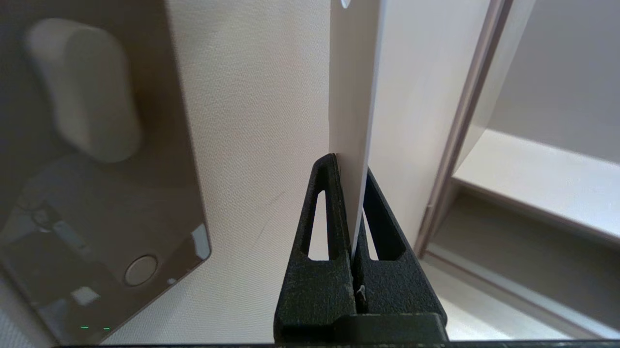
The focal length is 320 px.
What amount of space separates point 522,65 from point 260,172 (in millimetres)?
1254

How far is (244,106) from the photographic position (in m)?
0.187

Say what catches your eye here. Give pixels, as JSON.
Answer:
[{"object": "thumb-turn knob", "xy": [84, 91]}, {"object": "sign", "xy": [351, 96]}]

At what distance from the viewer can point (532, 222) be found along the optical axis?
49.27 inches

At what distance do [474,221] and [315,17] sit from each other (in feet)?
4.208

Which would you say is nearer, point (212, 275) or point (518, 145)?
point (212, 275)

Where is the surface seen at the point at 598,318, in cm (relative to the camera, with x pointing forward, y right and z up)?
(96.9, 89.5, -44.3)

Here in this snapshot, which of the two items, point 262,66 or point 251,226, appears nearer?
point 262,66

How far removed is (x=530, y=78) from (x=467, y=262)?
690 mm

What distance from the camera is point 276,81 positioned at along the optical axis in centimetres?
19.9

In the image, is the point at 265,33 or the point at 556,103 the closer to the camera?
the point at 265,33

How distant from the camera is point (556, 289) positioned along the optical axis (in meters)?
1.040

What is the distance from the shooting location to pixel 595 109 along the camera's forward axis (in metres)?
1.038

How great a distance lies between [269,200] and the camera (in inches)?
9.43

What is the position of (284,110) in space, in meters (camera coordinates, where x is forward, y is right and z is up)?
(0.215, -0.018, 0.044)

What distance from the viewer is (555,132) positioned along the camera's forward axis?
1.130 meters

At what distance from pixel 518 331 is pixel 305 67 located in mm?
1118

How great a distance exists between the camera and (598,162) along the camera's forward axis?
1073mm
